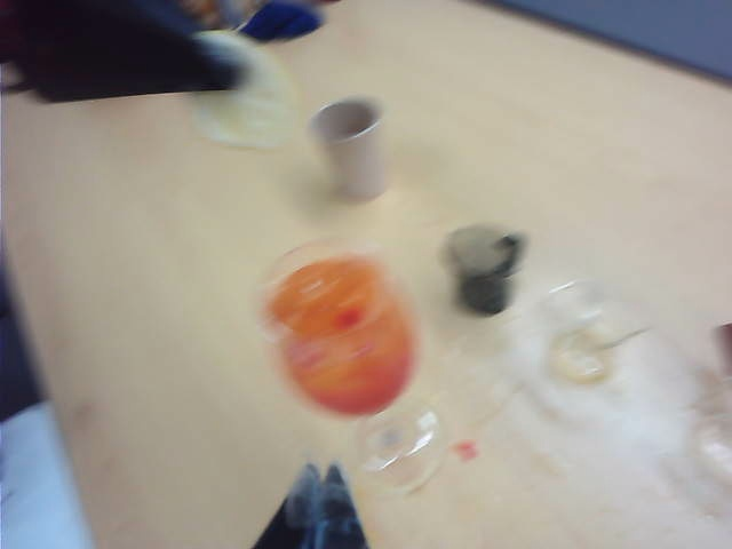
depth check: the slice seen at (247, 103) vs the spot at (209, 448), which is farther The spot at (209, 448)
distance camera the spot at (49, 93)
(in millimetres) Around 212 millimetres
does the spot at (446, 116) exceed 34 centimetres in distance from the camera Yes
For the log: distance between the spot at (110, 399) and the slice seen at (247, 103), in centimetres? Around 37.4 centimetres
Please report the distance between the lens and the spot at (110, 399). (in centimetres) Around 47.8 centimetres
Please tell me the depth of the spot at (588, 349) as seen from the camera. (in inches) Around 16.6 inches
